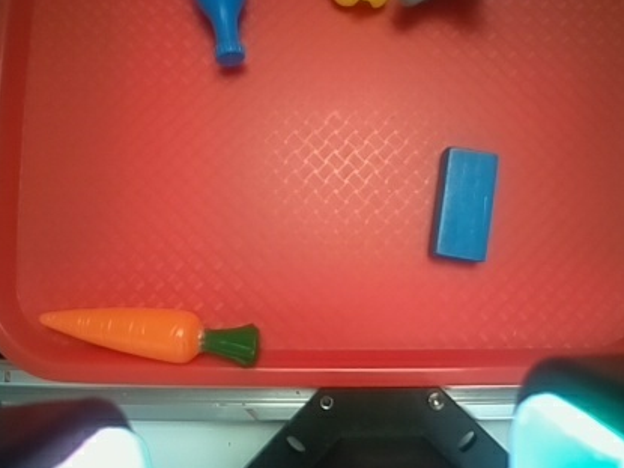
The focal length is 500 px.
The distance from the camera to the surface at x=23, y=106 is 301mm.
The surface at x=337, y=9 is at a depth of 303mm.
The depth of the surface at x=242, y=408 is 280mm.
